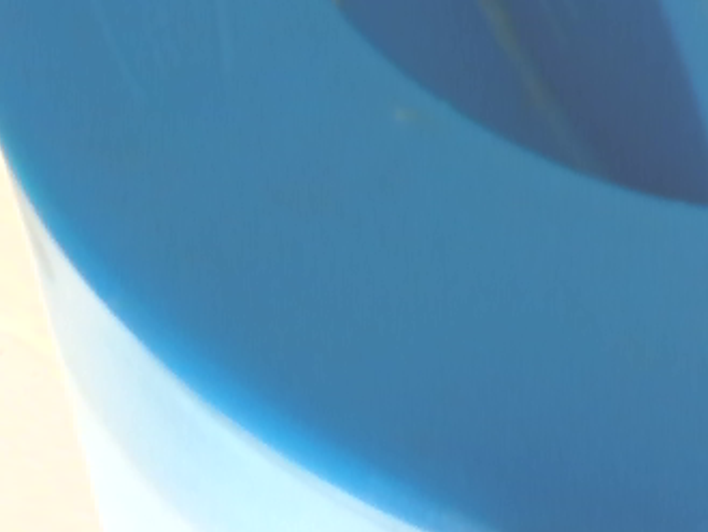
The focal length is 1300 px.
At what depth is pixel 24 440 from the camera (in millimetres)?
425

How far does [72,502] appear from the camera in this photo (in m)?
0.444

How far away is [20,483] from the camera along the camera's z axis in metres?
0.434

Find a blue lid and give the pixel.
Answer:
[530,102]

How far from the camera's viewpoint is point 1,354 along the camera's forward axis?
15.97 inches
